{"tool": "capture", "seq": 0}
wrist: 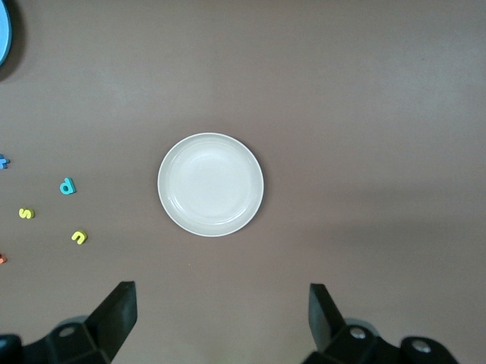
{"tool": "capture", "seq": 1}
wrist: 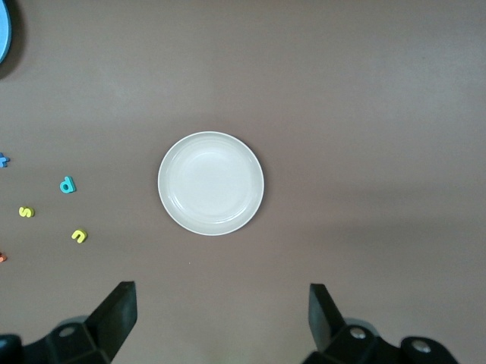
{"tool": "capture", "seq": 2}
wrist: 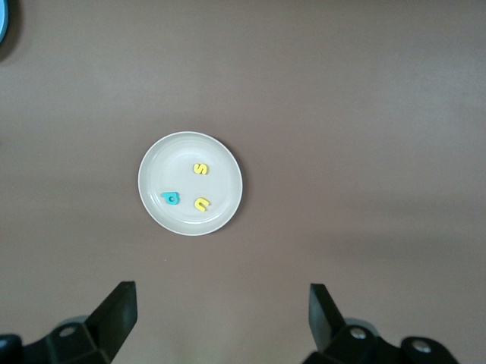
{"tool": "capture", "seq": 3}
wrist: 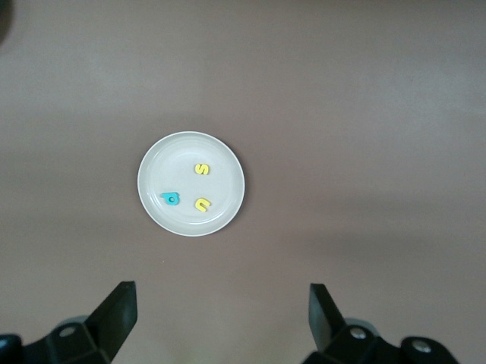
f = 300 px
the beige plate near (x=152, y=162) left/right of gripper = left
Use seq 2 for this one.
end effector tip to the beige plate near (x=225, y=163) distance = 0.395 m
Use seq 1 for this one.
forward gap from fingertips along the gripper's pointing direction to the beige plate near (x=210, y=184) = 0.406 m
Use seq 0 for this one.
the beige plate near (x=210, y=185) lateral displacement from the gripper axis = left 0.051 m
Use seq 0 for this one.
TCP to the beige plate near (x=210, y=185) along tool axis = 0.407 m
